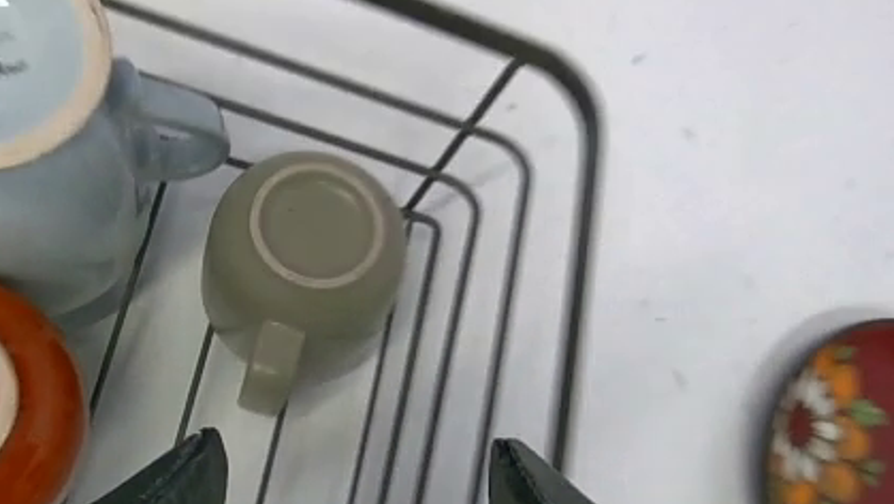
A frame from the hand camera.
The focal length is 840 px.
Operator: If y grows downward from the top of the photo, does the grey cup at (301,268) have a bigger y than the pale blue cup at (13,146)?
Robot: Yes.
Operator: Suppose the grey cup at (301,268) gets flicked horizontally so it leaves the picture as soon as possible. Does it go left or right?
Robot: Left.
Operator: If something struck the grey cup at (301,268) on its right as seen in the photo, would the grey cup at (301,268) move toward the middle or the edge of the frame?
Robot: The edge.
